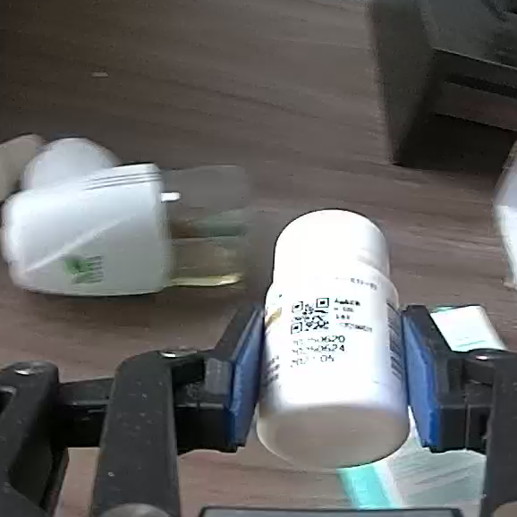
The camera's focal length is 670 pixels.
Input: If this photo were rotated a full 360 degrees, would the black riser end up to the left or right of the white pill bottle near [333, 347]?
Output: Right.
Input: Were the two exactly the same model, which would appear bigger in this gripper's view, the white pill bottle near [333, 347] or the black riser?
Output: The white pill bottle.
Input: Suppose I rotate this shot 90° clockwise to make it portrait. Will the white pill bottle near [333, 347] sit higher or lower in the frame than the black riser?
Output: Higher.
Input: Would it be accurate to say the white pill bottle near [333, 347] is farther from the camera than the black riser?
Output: No.
